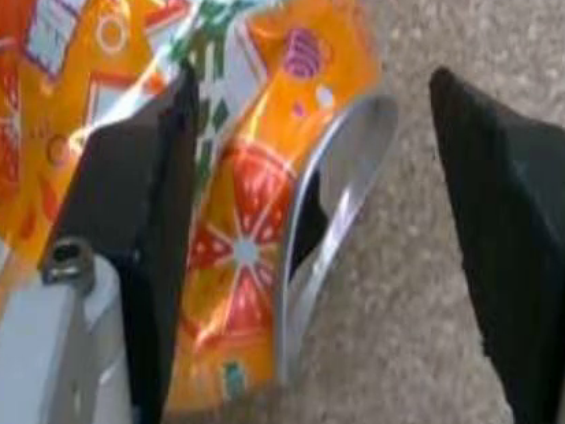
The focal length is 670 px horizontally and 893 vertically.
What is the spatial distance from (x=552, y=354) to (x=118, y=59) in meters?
0.086

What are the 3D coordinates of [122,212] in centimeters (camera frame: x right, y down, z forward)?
(-2.2, 0.0, 9.1)

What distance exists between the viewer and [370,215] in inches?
6.76

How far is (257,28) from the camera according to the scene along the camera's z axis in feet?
0.419

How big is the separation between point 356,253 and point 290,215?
0.158ft

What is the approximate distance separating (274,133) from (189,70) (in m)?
0.019

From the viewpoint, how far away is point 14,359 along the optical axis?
6.8cm

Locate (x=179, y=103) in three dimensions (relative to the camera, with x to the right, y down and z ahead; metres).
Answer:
(-0.018, -0.014, 0.112)

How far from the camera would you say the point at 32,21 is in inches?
4.94

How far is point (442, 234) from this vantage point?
173 millimetres

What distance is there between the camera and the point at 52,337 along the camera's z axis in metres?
0.069

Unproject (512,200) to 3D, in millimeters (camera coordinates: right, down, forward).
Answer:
(33, -2, 98)

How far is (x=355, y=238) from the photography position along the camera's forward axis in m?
0.170

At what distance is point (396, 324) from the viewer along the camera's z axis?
0.167m

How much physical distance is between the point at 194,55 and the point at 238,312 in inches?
1.51

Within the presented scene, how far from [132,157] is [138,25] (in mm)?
38

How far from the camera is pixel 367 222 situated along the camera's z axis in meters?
0.171
